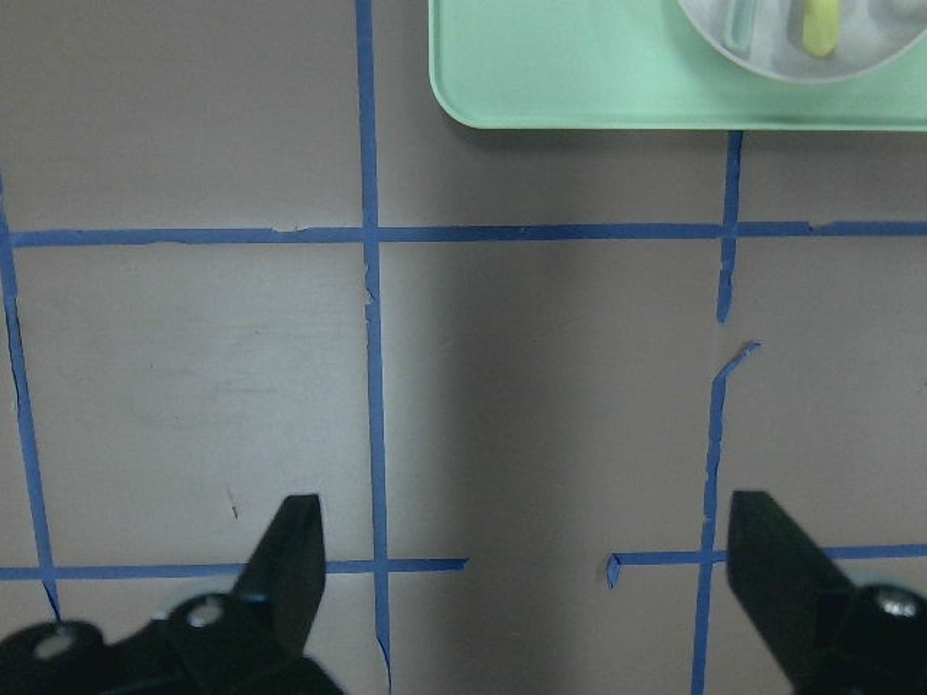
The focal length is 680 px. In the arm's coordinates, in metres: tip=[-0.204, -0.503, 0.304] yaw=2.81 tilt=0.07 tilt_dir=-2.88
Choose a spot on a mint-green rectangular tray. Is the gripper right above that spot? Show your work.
Mint-green rectangular tray: pixel (516, 64)
Where the gripper would land: (478, 327)
Gap right in the picture ≈ 0.026 m
Gap up in the picture ≈ 0.167 m
Picture right, in the arm's axes = (cos(yaw), sin(yaw)) = (cos(2.81), sin(2.81)) = (-0.946, 0.326)
Picture up, in the arm's axes = (-sin(yaw), cos(yaw)) = (-0.326, -0.946)
Move = gap right × picture right + gap up × picture up = 0.026 × (-0.946, 0.326) + 0.167 × (-0.326, -0.946) = (-0.079, -0.150) m
Goal = tip + move = (-0.204, -0.503) + (-0.079, -0.150) = (-0.283, -0.653) m
Length of the move = √((-0.079)² + (-0.150)²) = 0.170 m
Lined up (within 0.02 m)? 0.170 ≥ 0.02, so no
